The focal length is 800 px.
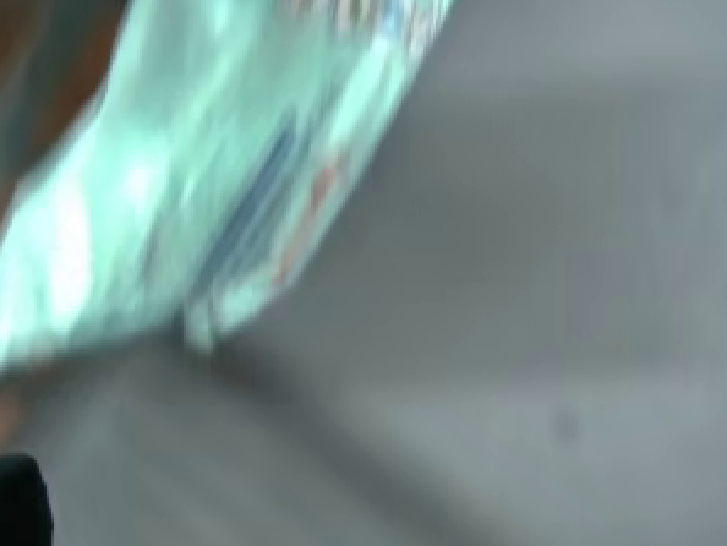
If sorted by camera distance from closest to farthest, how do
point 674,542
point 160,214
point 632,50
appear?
point 160,214 → point 632,50 → point 674,542

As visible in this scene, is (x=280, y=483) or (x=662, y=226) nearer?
(x=662, y=226)

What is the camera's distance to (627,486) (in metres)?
0.209

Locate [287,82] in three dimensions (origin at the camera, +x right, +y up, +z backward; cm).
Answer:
(-1.4, 3.6, -15.0)

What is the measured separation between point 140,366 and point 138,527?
2.06 inches

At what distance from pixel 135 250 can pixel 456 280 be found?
0.087 meters

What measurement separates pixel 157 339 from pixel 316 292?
0.155 feet

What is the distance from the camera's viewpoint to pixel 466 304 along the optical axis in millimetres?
210

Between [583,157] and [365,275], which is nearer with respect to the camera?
[583,157]

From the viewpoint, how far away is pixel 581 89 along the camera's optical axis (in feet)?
0.625

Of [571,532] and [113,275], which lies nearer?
[113,275]

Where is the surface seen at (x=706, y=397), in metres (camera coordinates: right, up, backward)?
(0.088, -0.032, -0.198)

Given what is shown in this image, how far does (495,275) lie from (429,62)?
2.26 inches

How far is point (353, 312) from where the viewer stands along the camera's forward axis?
219 millimetres

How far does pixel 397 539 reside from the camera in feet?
0.754

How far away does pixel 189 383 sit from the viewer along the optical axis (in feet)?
0.772

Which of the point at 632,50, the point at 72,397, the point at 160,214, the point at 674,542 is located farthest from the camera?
the point at 72,397

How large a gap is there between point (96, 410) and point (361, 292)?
0.279 feet

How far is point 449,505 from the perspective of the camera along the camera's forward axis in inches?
8.79

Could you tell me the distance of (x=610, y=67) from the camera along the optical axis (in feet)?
0.615

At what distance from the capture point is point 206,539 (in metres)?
0.246

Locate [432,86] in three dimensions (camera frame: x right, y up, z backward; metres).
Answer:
(0.018, 0.048, -0.200)

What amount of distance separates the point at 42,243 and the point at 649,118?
13.7cm
